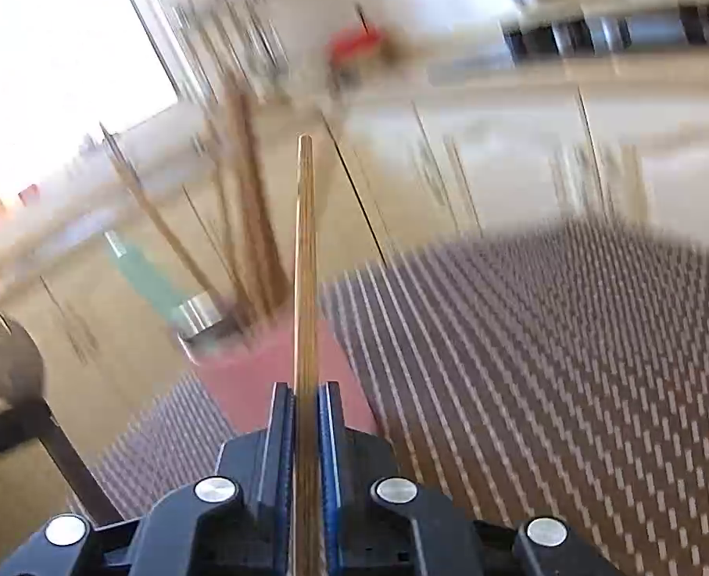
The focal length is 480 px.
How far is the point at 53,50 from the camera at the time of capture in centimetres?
139.0

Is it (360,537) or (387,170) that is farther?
(387,170)

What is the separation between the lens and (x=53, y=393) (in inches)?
42.85

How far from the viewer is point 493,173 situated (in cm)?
88.3

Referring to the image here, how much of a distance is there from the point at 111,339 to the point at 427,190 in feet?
2.893

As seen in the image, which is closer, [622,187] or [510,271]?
[510,271]

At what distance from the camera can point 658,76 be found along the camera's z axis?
48.4 centimetres

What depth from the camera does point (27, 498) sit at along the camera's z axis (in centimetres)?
109.1

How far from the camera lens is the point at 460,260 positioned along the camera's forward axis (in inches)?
17.71

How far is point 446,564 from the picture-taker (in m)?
0.061

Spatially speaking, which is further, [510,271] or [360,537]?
[510,271]

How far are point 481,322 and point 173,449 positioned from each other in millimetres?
266

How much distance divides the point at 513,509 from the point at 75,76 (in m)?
1.902

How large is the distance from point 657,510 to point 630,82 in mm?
559

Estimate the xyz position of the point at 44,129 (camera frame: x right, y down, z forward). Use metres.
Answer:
(-1.139, -0.592, 1.454)

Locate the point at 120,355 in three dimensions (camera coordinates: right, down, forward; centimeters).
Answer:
(-61.5, 18.4, 116.8)

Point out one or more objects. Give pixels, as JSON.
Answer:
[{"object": "wooden chopstick", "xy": [305, 264]}]

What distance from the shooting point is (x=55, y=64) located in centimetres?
140.9
